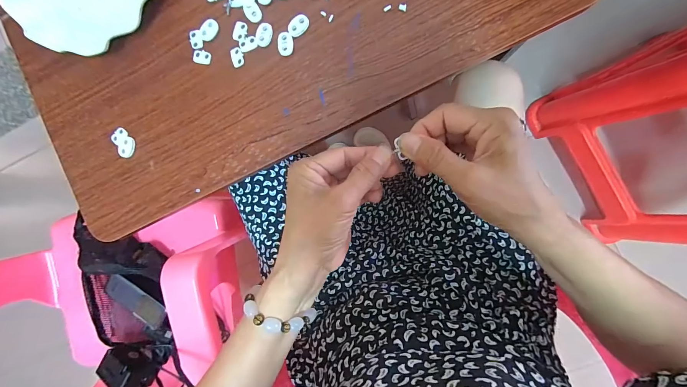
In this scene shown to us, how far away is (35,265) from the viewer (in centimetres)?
58.4

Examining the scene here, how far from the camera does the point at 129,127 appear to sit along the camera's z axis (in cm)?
32.8

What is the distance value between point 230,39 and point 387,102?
0.177 metres

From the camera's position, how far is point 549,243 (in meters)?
0.213

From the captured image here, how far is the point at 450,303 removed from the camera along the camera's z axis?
352 mm

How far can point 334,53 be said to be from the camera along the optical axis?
30.1 centimetres

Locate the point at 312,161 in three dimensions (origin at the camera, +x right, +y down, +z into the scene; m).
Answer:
(-0.026, -0.027, 0.242)

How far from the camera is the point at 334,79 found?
11.88 inches

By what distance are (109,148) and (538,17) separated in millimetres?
461

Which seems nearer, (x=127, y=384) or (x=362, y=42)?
(x=362, y=42)

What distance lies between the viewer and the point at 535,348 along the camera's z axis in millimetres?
338

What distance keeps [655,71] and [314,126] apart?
1.852 ft

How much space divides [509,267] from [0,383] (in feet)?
4.193

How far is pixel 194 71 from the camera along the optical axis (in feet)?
1.052

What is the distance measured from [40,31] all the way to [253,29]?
232 mm

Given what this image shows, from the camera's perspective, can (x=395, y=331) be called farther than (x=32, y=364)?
No

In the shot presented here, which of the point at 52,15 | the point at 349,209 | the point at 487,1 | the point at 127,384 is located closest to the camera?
the point at 349,209

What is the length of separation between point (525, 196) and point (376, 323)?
0.737 ft

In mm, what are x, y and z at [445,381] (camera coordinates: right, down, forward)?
(71, 129, 204)

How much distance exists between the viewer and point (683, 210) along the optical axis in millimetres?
775

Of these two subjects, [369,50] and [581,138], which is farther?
[581,138]

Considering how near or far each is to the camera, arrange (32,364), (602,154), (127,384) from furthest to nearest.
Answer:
(32,364) > (602,154) > (127,384)

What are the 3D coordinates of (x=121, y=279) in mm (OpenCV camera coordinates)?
(-411, 159, 548)
